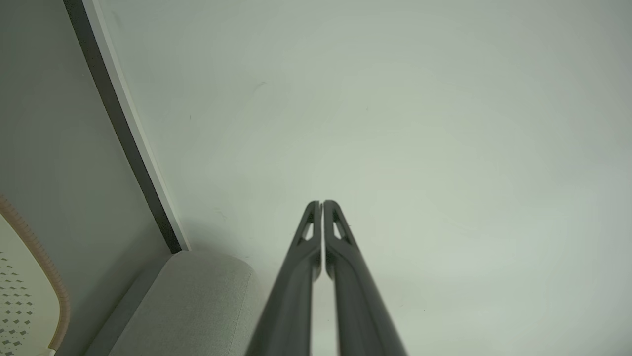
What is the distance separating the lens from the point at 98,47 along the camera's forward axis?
1.556 feet

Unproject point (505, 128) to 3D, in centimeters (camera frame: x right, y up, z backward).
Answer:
(46.3, 14.9, -57.4)

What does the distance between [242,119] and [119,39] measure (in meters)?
0.290

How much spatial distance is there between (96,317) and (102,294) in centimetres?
5.1

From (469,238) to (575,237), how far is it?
371 millimetres

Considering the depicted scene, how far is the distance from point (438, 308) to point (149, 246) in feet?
3.642

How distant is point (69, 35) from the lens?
449 millimetres

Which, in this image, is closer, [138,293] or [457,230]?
[138,293]

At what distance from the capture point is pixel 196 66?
0.507m

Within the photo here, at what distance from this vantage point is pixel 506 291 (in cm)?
93.0

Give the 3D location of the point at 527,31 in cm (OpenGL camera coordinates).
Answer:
(43.1, 32.2, -46.2)

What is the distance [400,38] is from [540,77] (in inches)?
13.22

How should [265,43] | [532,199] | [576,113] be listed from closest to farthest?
[265,43], [576,113], [532,199]

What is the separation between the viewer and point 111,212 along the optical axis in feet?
1.896

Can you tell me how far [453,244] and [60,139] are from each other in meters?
1.058

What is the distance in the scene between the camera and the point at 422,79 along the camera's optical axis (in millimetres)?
520

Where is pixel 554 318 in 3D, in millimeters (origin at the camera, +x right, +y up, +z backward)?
(1109, -602, -1053)

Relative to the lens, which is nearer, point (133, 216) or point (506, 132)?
point (506, 132)

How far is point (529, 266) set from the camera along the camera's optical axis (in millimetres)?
844

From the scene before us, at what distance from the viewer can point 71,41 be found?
1.498 ft

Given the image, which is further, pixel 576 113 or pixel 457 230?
pixel 457 230

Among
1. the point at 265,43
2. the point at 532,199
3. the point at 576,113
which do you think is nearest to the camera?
the point at 265,43

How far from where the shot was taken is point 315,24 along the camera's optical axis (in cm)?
46.5
